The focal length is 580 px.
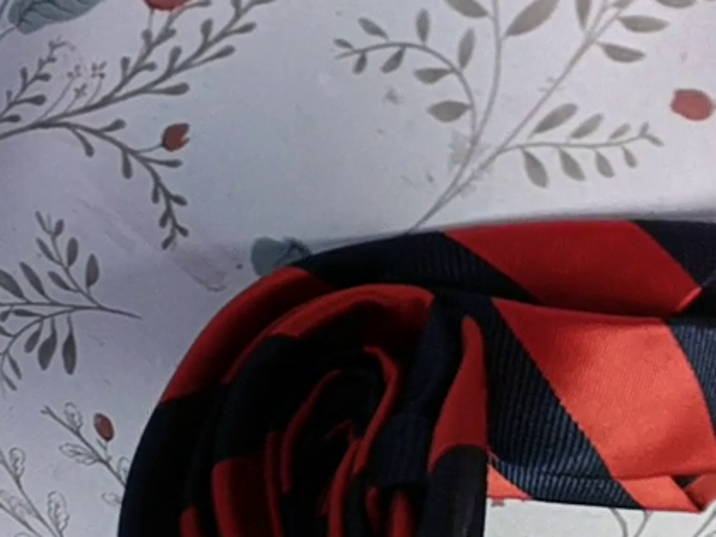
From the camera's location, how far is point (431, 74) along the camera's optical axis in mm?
100

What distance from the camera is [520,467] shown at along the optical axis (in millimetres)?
97

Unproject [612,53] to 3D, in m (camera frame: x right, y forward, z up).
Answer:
(0.047, 0.095, 0.039)

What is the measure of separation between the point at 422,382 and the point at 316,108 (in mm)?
52

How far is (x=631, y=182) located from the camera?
0.335 feet

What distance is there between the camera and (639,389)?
0.09 metres

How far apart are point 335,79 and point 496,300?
0.05 meters

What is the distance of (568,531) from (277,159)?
112 millimetres

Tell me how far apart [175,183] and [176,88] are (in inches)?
0.75

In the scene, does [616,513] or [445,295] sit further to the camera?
[616,513]

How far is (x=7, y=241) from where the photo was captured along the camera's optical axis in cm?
11.8

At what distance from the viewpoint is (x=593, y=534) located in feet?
0.43

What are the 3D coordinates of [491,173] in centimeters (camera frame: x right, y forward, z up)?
(2.5, 10.4, 1.7)

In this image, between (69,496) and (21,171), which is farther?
(69,496)

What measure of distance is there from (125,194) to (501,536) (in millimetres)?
119

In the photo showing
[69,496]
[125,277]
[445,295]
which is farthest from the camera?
[69,496]

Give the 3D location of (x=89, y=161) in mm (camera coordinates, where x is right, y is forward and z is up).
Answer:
(-55, 110, 22)

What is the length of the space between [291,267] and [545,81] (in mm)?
58

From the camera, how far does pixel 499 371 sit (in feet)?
0.31

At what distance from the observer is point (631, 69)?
0.313ft

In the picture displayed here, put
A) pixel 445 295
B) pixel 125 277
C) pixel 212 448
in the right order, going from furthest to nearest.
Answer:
pixel 125 277, pixel 445 295, pixel 212 448

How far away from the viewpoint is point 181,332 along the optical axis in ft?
0.40

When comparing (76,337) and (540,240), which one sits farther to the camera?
(76,337)
